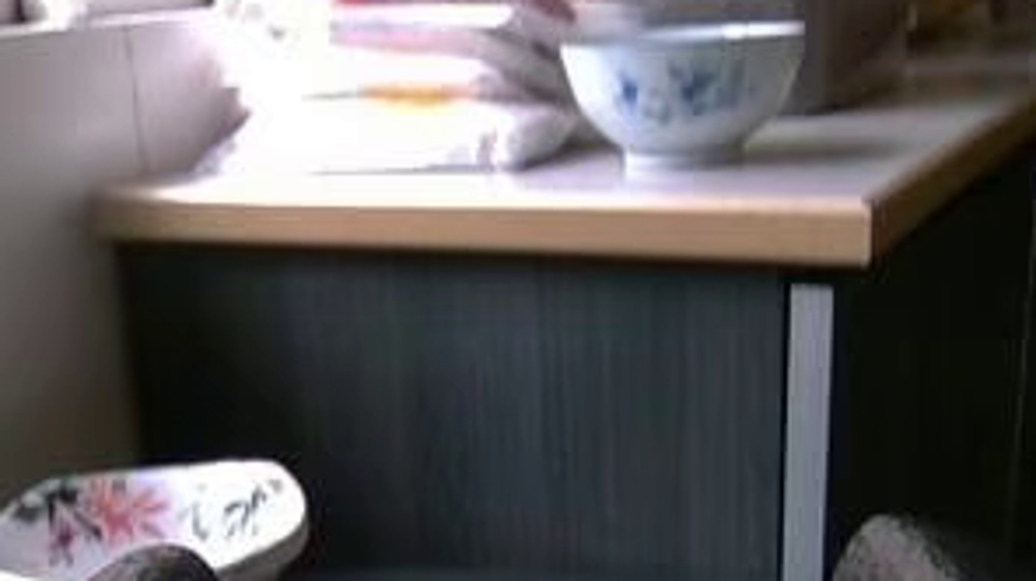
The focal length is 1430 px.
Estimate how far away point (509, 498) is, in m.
0.692
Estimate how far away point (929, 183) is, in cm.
64.1
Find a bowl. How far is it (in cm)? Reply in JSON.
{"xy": [680, 96], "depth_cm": 65.1}
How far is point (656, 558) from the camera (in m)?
0.658
